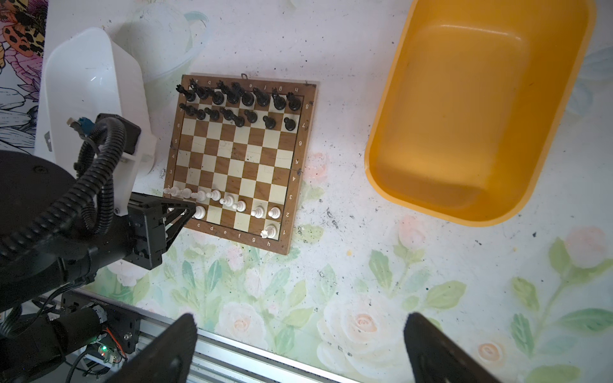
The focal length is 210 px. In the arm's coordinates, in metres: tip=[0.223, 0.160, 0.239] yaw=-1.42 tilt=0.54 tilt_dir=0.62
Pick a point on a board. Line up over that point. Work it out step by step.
Board: at (247, 161)
Where the gripper would land: (339, 239)
Error right in the image ≈ -0.141 m
Error up in the image ≈ 0.112 m
Image right, in the arm's axes = (cos(yaw), sin(yaw)) = (cos(-1.42), sin(-1.42)) = (0.150, -0.989)
Image up, in the arm's axes = (-sin(yaw), cos(yaw)) = (0.989, 0.150)
Move = error right × image right + error up × image up = -0.141 × (0.150, -0.989) + 0.112 × (0.989, 0.150) = (0.090, 0.156) m
Goal = tip + move = (0.223, 0.160) + (0.090, 0.156) = (0.313, 0.316) m
Length of the move = √(0.090² + 0.156²) = 0.180 m
Lined up before moving (within 0.02 m)? 0.180 ≥ 0.02, so no
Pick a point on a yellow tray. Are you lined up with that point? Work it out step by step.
Yellow tray: at (488, 59)
Where the gripper would land: (339, 239)
Error right in the image ≈ 0.186 m
Error up in the image ≈ 0.219 m
Image right, in the arm's axes = (cos(yaw), sin(yaw)) = (cos(-1.42), sin(-1.42)) = (0.150, -0.989)
Image up, in the arm's axes = (-sin(yaw), cos(yaw)) = (0.989, 0.150)
Move = error right × image right + error up × image up = 0.186 × (0.150, -0.989) + 0.219 × (0.989, 0.150) = (0.244, -0.151) m
Goal = tip + move = (0.223, 0.160) + (0.244, -0.151) = (0.467, 0.009) m
Length of the move = √(0.244² + (-0.151)²) = 0.287 m
Lined up (within 0.02 m)? 0.287 ≥ 0.02, so no
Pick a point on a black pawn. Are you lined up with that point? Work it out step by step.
Black pawn: at (262, 97)
Where the gripper would land: (339, 239)
Error right in the image ≈ -0.110 m
Error up in the image ≈ 0.200 m
Image right, in the arm's axes = (cos(yaw), sin(yaw)) = (cos(-1.42), sin(-1.42)) = (0.150, -0.989)
Image up, in the arm's axes = (-sin(yaw), cos(yaw)) = (0.989, 0.150)
Move = error right × image right + error up × image up = -0.110 × (0.150, -0.989) + 0.200 × (0.989, 0.150) = (0.181, 0.139) m
Goal = tip + move = (0.223, 0.160) + (0.181, 0.139) = (0.404, 0.299) m
Length of the move = √(0.181² + 0.139²) = 0.228 m
Lined up (within 0.02 m)? 0.228 ≥ 0.02, so no
